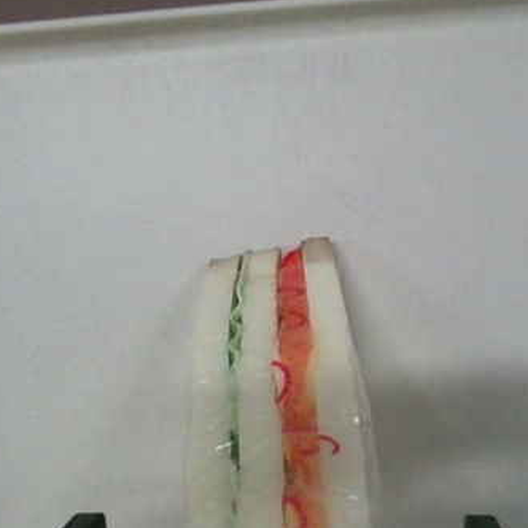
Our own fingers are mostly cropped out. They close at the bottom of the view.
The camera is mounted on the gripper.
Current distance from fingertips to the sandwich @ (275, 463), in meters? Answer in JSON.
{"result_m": 0.018}
